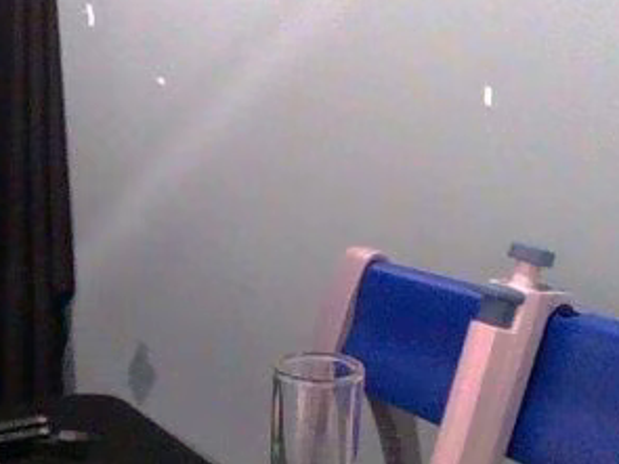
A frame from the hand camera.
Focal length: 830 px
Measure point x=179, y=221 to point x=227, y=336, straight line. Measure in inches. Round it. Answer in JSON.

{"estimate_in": 5}

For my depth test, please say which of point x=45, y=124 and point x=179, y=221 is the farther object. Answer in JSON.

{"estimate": "point x=45, y=124"}

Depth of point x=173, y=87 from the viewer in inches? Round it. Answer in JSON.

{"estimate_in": 32}

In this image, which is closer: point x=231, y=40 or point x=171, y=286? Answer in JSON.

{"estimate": "point x=231, y=40"}

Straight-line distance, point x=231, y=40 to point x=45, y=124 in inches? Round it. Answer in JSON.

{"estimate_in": 16}

